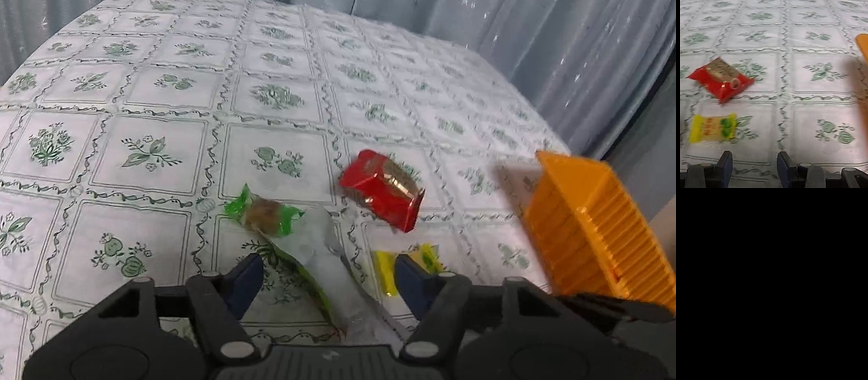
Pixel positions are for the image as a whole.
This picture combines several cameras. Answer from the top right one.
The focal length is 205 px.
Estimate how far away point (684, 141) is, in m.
0.20
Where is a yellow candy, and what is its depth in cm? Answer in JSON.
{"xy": [713, 128], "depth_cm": 20.3}
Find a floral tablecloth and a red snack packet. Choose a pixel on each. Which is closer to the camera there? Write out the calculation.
Floral tablecloth: pixel (809, 33), depth ≈ 30.5 cm
Red snack packet: pixel (722, 81), depth ≈ 21.2 cm
Comparison: 21.2 < 30.5
Answer: red snack packet
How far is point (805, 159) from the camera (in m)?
0.17
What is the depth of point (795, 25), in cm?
32.8
